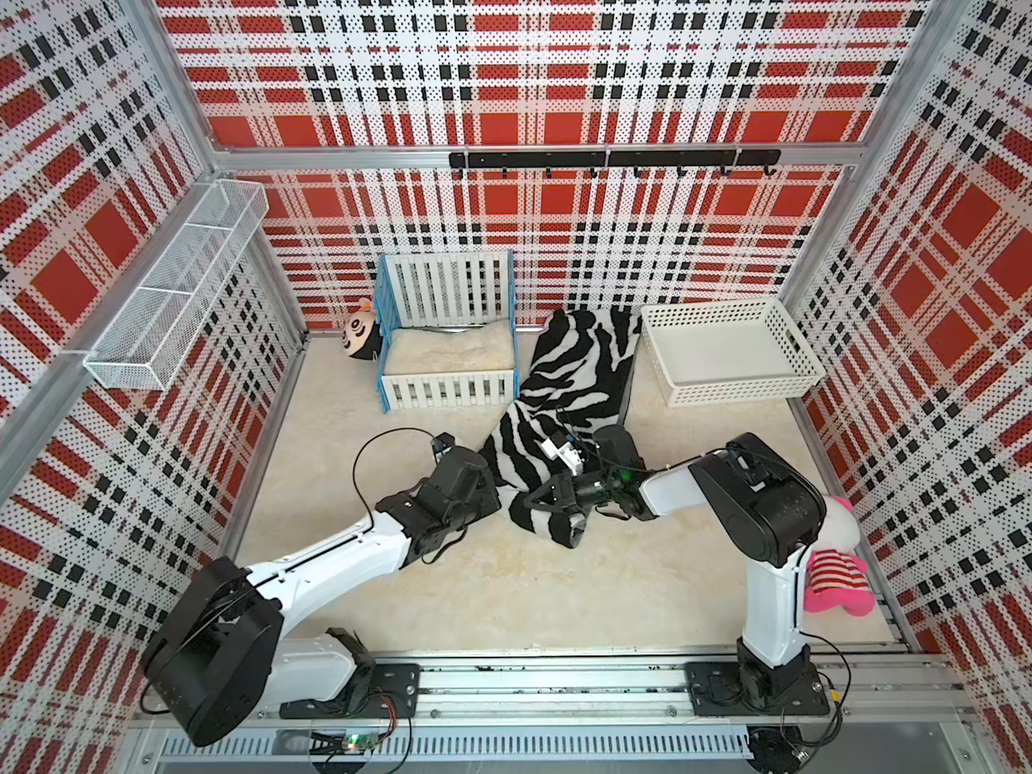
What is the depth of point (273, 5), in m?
0.751
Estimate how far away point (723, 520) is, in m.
0.570
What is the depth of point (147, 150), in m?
0.775
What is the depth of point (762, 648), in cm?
63.6
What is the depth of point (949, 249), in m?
0.765
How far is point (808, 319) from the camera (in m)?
1.132
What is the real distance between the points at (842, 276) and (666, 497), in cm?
66.6
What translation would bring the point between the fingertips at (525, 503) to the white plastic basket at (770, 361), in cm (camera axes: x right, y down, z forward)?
58.5, -26.8, 27.7
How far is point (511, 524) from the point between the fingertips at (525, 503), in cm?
4.7
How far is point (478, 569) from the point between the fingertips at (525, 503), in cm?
14.0
